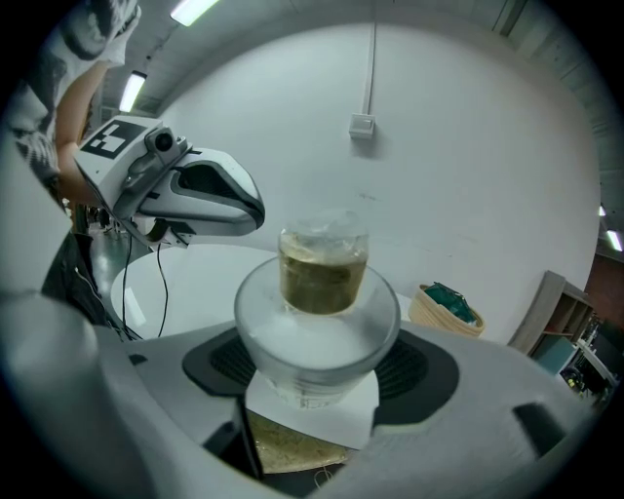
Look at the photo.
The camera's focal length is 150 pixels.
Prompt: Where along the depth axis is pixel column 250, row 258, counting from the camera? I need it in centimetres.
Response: 58.6 cm

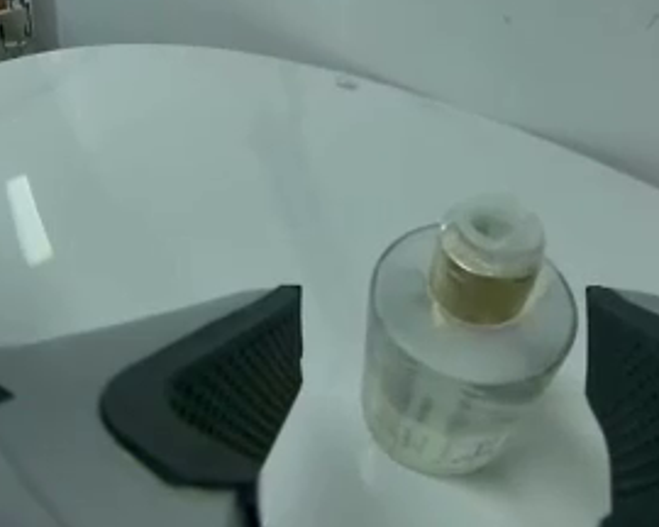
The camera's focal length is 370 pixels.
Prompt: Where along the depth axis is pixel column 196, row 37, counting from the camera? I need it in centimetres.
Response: 79.1 cm

